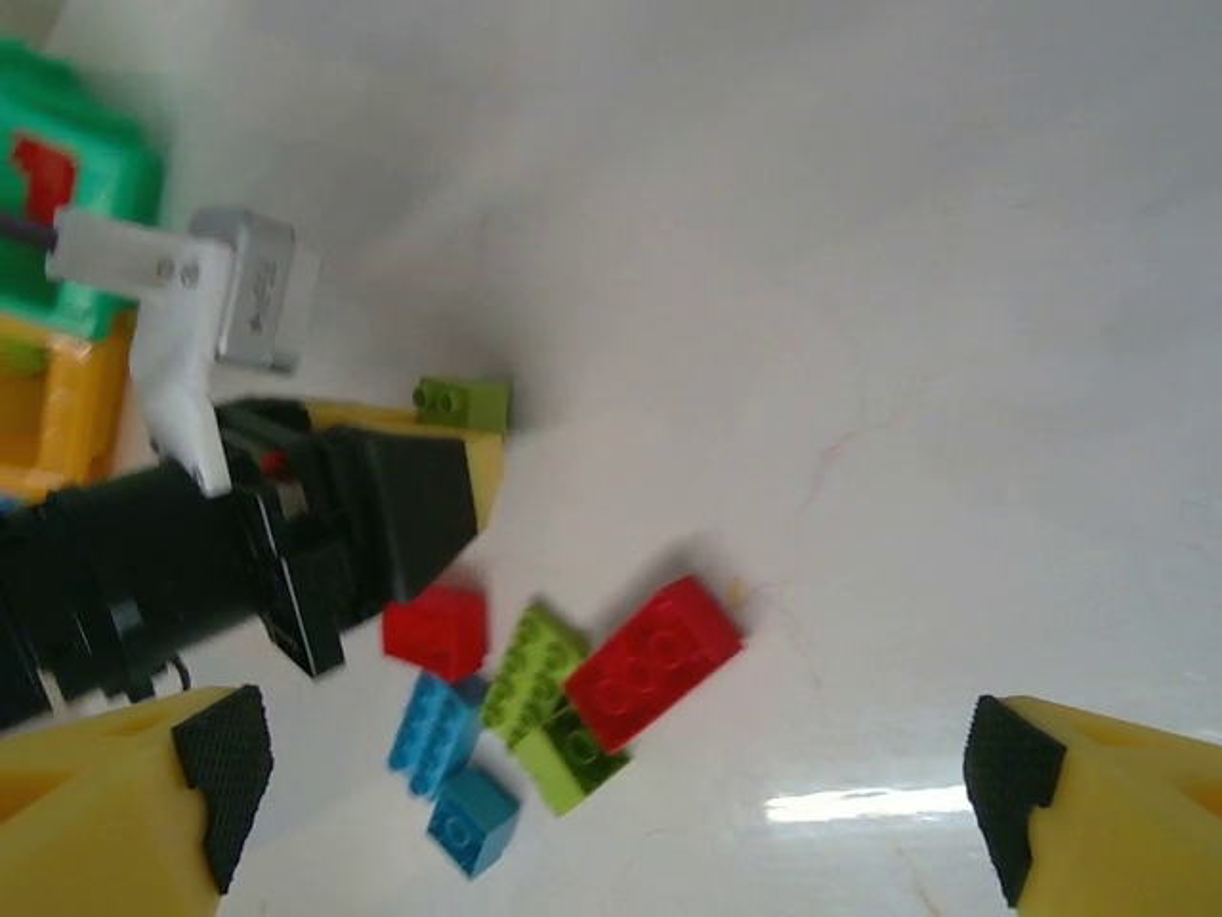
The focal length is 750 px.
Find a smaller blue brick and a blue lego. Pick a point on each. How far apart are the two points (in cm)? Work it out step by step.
Smaller blue brick: pixel (440, 730), depth ≈ 33.1 cm
Blue lego: pixel (472, 820), depth ≈ 32.7 cm
Offset in the image plane ≈ 4.1 cm
Depth offset = 33.1 - 32.7 = 0.4 cm
Straight-line distance = √(offset in the image plane² + depth offset²) = √(4.1² + 0.4²) = 4.1 cm
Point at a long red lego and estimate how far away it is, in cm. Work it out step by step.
Location: (680, 639)
Opposite edges: (622, 629), (680, 698)
Size in the image = √((680 - 622)² + (698 - 629)²) = 90 px
Physical size ≈ 3.0 cm
Depth = focal length × physical size / size in the image = 750 × 3.0 / 90 = 25.0 cm
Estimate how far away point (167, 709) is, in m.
0.084
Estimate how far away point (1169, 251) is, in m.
0.178
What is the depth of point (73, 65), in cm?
48.5
